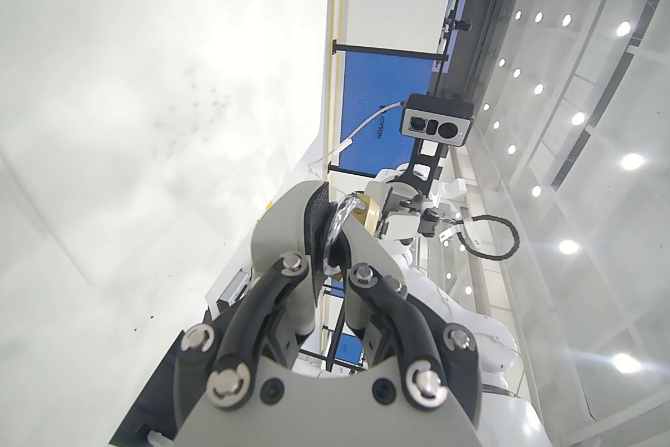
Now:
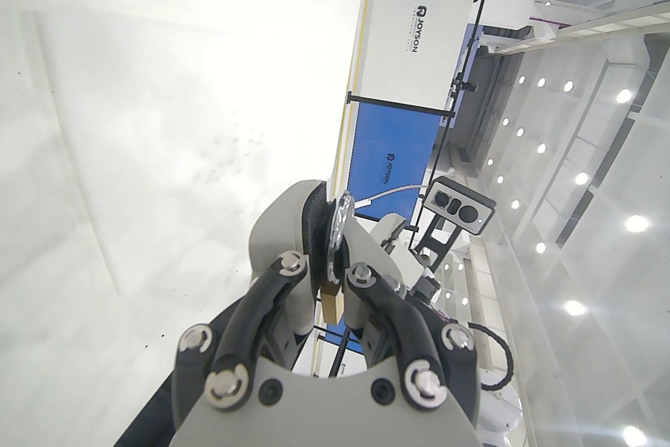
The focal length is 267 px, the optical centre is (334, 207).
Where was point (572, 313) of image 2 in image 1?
[566, 252]
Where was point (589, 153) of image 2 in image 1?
[587, 91]
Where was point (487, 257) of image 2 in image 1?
[484, 204]
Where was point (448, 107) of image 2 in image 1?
[441, 50]
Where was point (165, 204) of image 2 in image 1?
[124, 185]
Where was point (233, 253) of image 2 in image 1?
[217, 227]
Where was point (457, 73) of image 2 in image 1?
[449, 11]
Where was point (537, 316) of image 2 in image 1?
[532, 257]
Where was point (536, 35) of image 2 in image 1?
out of view
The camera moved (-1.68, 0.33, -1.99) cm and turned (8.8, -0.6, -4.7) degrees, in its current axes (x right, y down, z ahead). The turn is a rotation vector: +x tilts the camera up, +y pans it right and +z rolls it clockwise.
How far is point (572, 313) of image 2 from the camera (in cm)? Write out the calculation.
Same point in image 1: (566, 252)
Lens distortion: too large to triangulate
Depth ~ 556.1 cm
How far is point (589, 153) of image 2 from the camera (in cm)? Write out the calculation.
Same point in image 1: (587, 91)
Lens distortion: too large to triangulate
Depth ~ 587.0 cm
